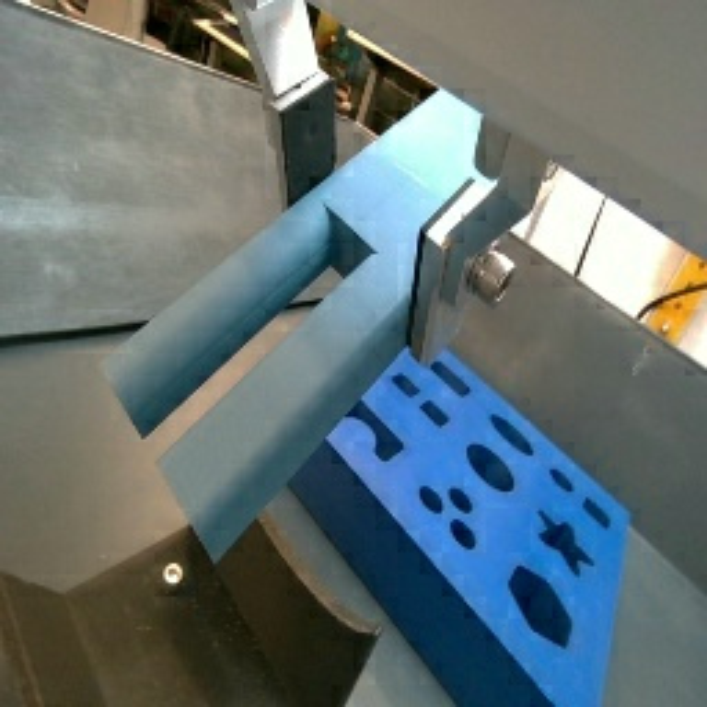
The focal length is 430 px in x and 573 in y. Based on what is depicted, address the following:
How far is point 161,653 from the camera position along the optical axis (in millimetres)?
207

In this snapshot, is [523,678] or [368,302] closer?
[368,302]

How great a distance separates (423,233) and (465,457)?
269mm

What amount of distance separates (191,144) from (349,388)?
404 mm

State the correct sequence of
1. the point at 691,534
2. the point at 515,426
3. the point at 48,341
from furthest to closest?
the point at 691,534, the point at 515,426, the point at 48,341

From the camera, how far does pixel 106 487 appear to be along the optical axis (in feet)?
0.865

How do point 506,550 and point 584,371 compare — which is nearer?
point 506,550

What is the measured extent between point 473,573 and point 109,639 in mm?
199

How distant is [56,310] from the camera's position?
32.7cm

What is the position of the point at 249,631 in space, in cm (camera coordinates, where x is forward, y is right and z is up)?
(23.1, -5.1, -11.2)

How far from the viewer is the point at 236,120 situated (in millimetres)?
489

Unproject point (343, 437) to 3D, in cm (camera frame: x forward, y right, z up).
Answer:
(30.2, -0.1, -4.4)

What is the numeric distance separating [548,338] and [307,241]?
0.480 meters

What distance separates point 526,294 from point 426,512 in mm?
344

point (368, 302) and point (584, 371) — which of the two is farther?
point (584, 371)

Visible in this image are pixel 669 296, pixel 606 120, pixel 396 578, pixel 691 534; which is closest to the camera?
pixel 606 120

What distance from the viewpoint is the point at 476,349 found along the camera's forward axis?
575mm

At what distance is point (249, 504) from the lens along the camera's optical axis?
0.098 meters

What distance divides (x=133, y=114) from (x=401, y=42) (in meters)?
0.398

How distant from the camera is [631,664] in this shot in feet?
1.106

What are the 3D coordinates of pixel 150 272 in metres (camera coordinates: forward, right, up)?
(0.386, -0.175, 0.055)

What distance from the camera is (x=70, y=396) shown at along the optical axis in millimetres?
300

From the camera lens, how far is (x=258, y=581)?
0.222 m
